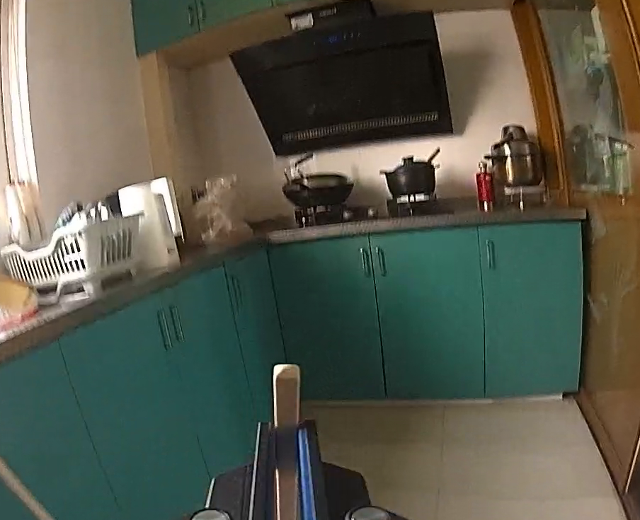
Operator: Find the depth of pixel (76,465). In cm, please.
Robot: 71.1
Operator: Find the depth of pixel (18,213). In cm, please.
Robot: 122.0
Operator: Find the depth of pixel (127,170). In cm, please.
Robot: 176.3
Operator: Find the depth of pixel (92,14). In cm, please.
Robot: 154.4
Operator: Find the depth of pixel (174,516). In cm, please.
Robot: 96.8
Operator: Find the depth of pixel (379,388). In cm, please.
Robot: 176.4
